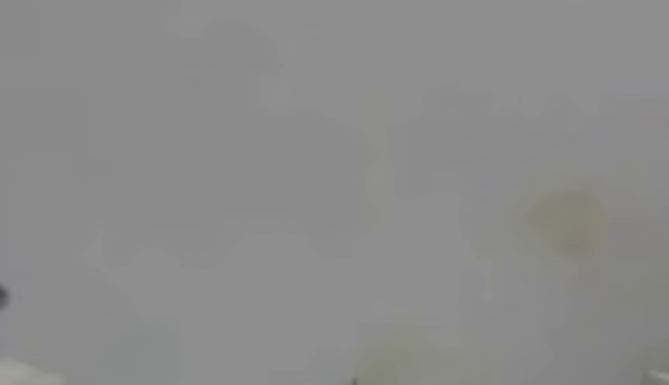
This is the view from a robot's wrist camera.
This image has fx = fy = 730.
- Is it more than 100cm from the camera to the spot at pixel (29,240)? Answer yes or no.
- No
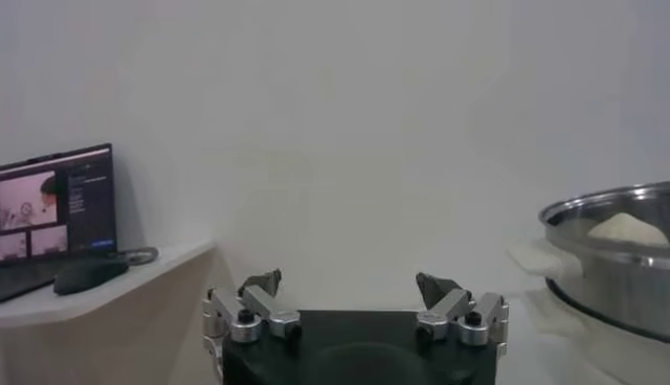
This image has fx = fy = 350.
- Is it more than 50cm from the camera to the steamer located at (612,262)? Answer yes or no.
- No
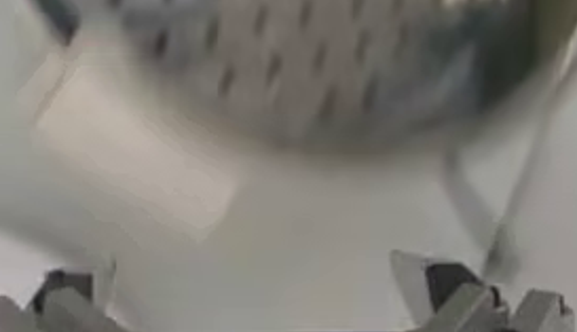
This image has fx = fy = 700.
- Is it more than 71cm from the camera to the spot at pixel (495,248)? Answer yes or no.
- No
